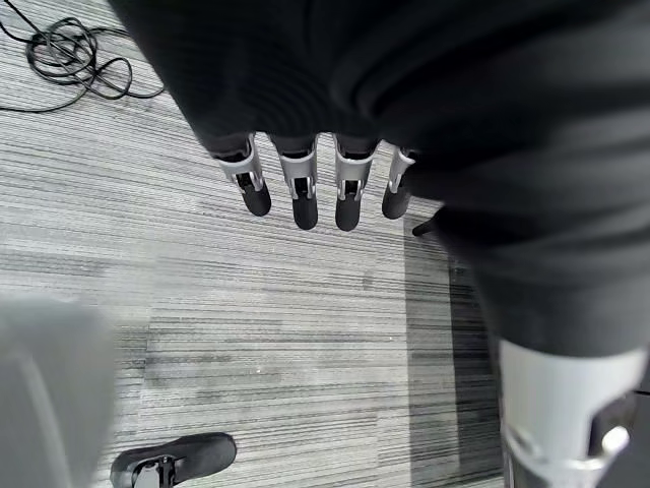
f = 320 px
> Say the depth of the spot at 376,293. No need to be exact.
about 71 centimetres
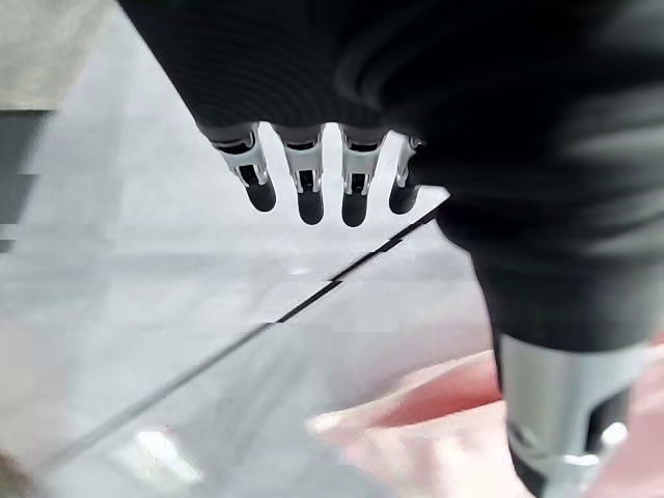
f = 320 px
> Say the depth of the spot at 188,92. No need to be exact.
about 8 centimetres
